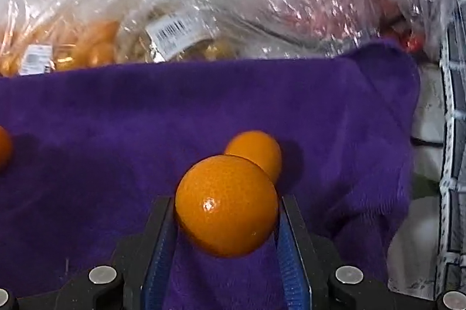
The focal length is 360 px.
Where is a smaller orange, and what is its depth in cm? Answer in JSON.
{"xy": [226, 206], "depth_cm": 10.4}
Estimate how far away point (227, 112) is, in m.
0.239
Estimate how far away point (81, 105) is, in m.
0.274
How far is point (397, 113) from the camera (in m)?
0.196
